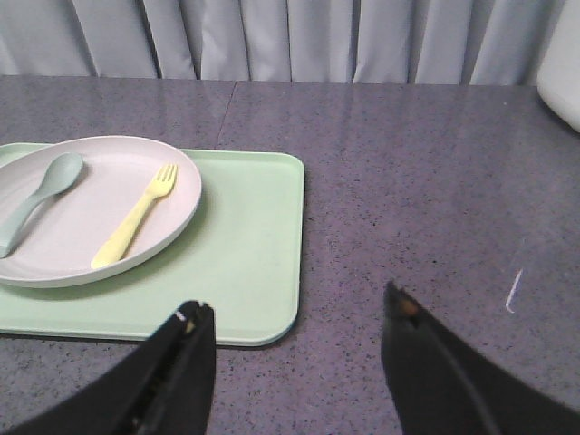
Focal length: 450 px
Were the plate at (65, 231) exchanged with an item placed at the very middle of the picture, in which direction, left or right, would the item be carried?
Left
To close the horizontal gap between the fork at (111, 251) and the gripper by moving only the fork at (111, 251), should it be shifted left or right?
Right
